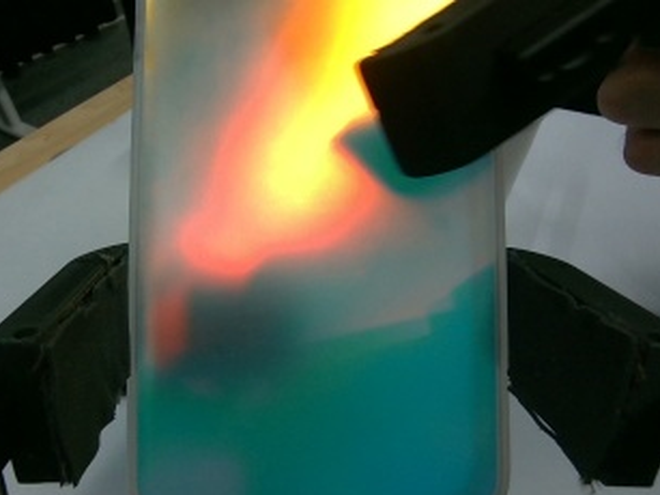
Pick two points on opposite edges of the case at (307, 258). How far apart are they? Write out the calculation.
Actual size ≈ 6.6 cm
Opposite edges: (132, 258), (504, 258)
Size in pixels = 504 - 132 = 372 px
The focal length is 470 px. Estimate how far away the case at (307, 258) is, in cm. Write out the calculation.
Depth = focal length * actual size / size in pixels = 470 * 6.6 / 372 = 8.3 cm
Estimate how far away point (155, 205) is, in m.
0.082
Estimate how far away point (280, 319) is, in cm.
8.1
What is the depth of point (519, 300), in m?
0.082
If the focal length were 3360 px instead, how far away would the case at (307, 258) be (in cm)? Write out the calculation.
Depth = focal length * actual size / size in pixels = 3360 * 6.6 / 372 = 59.6 cm
